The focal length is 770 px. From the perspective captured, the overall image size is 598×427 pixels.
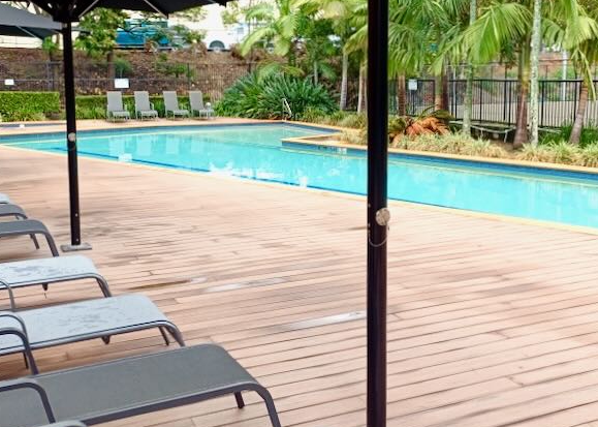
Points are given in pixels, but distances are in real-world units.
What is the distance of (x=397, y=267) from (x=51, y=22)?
5.69 meters

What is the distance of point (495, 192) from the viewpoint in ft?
37.3

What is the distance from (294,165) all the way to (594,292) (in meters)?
10.1

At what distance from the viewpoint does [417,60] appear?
47.6 ft

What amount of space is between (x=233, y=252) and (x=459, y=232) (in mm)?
1971

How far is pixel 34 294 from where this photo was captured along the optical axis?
4.70 metres

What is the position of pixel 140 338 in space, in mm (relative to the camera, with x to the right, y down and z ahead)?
(-798, 632, 3963)

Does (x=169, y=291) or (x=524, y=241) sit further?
(x=524, y=241)

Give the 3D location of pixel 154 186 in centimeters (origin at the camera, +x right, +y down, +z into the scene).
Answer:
(-171, -32, 921)

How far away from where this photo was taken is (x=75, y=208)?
587 cm

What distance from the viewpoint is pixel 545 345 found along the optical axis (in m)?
3.76

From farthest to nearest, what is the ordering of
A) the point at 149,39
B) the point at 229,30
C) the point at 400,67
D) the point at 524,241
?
the point at 229,30
the point at 149,39
the point at 400,67
the point at 524,241

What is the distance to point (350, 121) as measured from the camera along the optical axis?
1887 centimetres

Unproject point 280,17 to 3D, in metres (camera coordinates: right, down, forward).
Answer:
(-0.53, -5.58, 21.62)

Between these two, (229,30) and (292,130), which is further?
(229,30)

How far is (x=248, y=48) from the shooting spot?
2245 cm

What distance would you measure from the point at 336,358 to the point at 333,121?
55.4 ft

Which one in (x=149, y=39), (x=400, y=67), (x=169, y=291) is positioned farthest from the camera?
(x=149, y=39)

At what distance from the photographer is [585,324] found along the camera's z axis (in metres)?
4.07

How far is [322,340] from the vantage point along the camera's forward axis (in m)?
3.90

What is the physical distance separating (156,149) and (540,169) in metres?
8.89

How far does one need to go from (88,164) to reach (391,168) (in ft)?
17.3

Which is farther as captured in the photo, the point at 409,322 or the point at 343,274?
the point at 343,274
